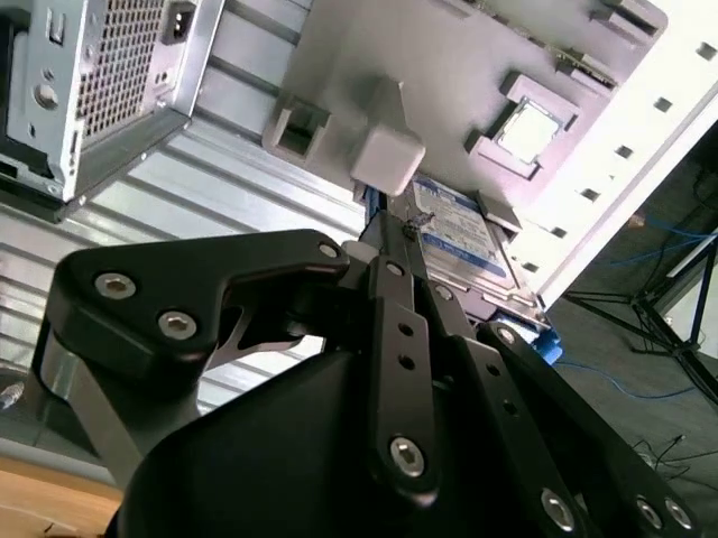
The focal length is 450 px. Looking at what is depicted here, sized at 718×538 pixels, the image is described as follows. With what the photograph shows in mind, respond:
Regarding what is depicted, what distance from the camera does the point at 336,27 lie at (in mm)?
300

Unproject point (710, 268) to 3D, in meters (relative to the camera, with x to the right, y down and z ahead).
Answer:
(0.896, 0.005, 1.115)

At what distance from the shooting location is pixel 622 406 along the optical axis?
1662 mm

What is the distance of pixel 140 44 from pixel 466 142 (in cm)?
22.4

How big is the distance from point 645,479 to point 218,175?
34.7cm

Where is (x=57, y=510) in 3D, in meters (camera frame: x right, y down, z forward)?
(-0.577, 0.470, 0.846)

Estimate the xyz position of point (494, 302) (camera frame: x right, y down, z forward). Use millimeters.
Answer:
(72, 19, 233)

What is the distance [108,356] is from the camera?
7.0 cm

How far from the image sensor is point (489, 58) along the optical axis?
0.305m

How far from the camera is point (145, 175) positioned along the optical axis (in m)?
0.367

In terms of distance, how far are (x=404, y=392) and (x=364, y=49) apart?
0.288m

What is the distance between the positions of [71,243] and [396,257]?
385 millimetres

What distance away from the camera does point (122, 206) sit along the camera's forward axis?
38.2 cm

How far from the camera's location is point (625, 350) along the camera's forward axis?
1.523 meters

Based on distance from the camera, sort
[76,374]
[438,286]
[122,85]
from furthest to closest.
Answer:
[122,85], [438,286], [76,374]

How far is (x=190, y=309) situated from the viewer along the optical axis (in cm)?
7.6

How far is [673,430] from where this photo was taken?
1726 mm

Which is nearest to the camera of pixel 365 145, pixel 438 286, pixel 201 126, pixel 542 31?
pixel 438 286

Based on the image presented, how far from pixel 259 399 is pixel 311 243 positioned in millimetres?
50

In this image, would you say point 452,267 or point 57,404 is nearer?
point 57,404

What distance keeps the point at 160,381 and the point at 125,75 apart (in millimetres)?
227

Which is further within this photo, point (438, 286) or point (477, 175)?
point (477, 175)

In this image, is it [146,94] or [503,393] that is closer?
[503,393]
